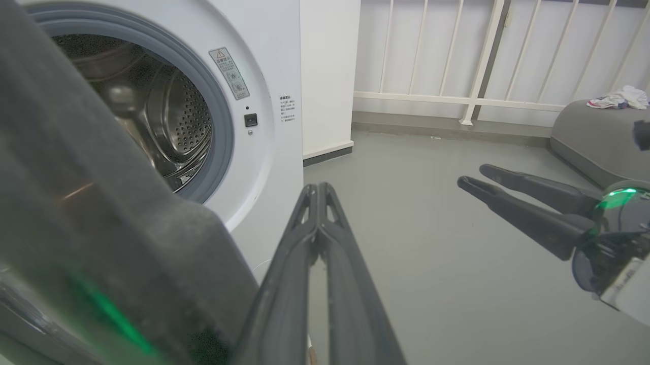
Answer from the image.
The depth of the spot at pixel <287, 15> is 391 millimetres.
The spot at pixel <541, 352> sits 550 millimetres from the camera.
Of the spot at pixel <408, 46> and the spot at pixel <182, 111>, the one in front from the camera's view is the spot at pixel <182, 111>.
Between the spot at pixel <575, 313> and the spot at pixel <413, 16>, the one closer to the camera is the spot at pixel <575, 313>.
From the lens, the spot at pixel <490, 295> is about 679 millimetres away.
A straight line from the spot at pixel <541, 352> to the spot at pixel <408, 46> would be 1725 millimetres long.
